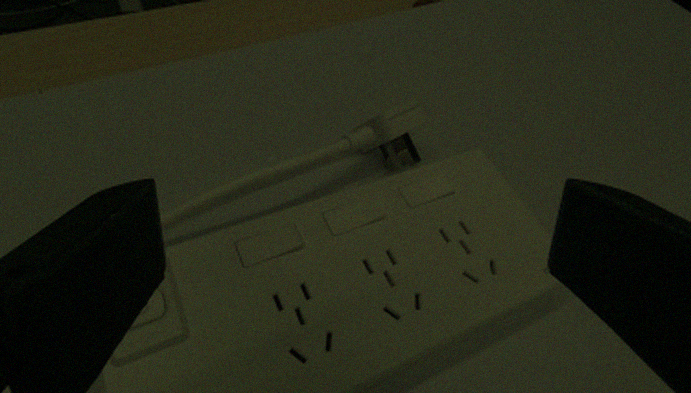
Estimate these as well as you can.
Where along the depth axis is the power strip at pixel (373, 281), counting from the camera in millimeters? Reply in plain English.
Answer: 181 millimeters from the camera.
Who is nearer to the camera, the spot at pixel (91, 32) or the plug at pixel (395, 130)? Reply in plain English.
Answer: the plug at pixel (395, 130)
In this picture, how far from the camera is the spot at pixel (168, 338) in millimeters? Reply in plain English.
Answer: About 153 millimeters.
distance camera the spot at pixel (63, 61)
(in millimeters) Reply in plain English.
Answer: Approximately 293 millimeters.
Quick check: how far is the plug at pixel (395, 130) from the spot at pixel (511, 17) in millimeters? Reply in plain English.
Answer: I get 232 millimeters.
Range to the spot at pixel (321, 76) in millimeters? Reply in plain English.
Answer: About 291 millimeters from the camera.
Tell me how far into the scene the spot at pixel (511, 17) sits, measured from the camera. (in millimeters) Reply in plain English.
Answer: It's about 372 millimeters away.
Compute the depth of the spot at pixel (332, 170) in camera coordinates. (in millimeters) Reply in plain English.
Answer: Maybe 243 millimeters.
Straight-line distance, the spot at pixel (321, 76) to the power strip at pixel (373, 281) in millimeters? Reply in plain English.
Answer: 169 millimeters or so.
